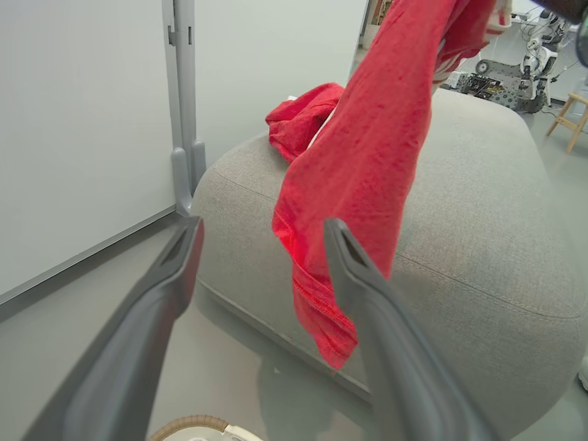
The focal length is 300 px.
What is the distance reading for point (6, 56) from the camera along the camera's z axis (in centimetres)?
35.5

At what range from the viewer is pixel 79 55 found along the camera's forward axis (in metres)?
0.44

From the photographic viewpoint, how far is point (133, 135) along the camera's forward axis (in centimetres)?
59.2

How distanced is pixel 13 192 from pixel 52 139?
111 mm

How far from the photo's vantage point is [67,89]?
0.45 metres

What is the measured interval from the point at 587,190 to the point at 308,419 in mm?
2082

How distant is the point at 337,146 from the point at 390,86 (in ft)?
0.17

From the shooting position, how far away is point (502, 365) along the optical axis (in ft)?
1.12

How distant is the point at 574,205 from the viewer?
1.58 meters

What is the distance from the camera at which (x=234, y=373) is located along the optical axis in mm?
536

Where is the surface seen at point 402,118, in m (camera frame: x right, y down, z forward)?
(0.060, -0.057, 0.172)

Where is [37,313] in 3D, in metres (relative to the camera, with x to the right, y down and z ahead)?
(-0.519, 0.193, 0.536)

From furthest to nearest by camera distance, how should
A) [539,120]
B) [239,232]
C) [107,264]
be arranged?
1. [539,120]
2. [107,264]
3. [239,232]

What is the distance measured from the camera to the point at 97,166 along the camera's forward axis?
21.63 inches

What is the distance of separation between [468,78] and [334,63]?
7.547ft

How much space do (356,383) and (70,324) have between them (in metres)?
0.54

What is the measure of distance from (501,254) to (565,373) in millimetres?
139

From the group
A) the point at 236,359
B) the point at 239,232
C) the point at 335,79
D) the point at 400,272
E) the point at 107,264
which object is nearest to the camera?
the point at 400,272

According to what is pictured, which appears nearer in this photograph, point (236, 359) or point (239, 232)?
point (239, 232)

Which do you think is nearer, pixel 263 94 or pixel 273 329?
pixel 273 329

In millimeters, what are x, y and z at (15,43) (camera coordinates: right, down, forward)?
(-401, -258, 358)

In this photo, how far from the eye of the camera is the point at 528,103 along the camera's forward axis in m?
2.74

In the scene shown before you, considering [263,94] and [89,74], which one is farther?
[263,94]
